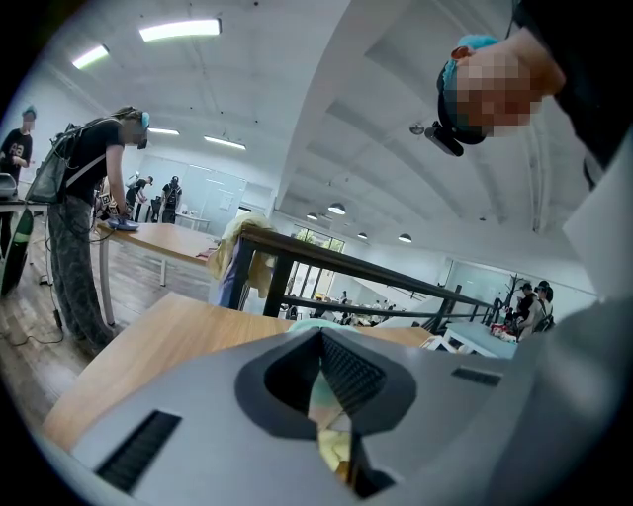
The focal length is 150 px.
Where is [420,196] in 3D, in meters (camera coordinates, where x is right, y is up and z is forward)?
(3.290, 1.838, 3.988)

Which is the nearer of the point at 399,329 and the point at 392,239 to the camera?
the point at 399,329

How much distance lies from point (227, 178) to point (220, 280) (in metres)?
4.968

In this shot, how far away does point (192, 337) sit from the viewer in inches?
9.43

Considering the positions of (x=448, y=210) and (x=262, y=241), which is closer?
(x=262, y=241)

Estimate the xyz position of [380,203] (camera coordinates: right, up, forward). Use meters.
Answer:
(2.417, 1.948, 5.268)

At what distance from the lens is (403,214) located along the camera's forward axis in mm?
5464

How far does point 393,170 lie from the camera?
136.76 inches

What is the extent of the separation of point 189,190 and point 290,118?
11.794 ft

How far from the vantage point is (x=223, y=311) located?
375 mm

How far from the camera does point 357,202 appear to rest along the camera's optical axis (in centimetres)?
572.5

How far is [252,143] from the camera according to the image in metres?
3.729

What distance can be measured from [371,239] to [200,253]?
661.9 cm

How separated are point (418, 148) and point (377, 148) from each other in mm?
949

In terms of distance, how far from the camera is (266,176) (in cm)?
444.4

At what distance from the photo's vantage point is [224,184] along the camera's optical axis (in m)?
4.013

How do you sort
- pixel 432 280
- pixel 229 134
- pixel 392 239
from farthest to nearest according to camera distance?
pixel 392 239 > pixel 432 280 > pixel 229 134
